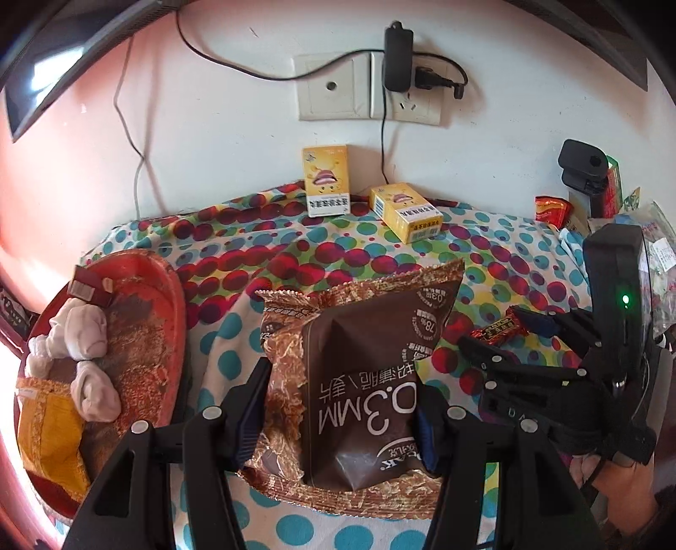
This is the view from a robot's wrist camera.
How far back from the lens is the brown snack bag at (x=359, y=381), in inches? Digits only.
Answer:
3.4
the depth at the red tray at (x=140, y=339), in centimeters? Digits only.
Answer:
20.6
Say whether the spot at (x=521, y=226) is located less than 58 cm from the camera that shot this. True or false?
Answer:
true
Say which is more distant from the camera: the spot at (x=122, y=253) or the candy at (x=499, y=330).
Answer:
spot at (x=122, y=253)
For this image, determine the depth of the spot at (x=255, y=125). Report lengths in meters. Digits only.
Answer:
0.261
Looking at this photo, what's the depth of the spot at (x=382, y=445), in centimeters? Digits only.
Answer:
7.5
